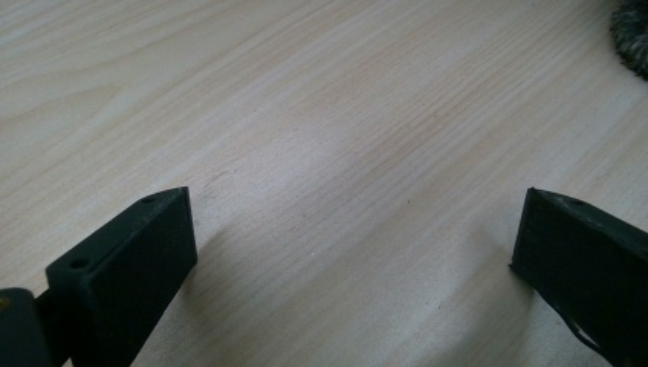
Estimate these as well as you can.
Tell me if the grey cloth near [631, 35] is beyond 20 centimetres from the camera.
no
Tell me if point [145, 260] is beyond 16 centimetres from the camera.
no
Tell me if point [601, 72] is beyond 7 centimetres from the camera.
yes
